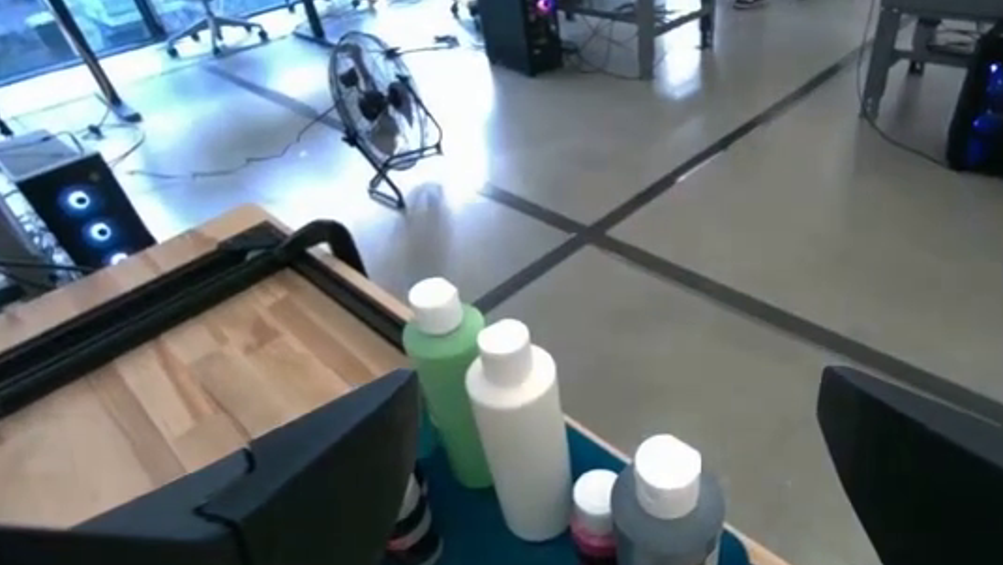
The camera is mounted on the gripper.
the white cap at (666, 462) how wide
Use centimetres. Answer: 2.4
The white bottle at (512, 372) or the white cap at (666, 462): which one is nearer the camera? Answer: white cap
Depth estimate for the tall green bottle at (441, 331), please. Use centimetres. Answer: 34.9
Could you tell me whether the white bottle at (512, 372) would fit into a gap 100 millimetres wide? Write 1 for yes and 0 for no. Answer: 1
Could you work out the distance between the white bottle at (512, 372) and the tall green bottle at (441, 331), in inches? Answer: 2.4
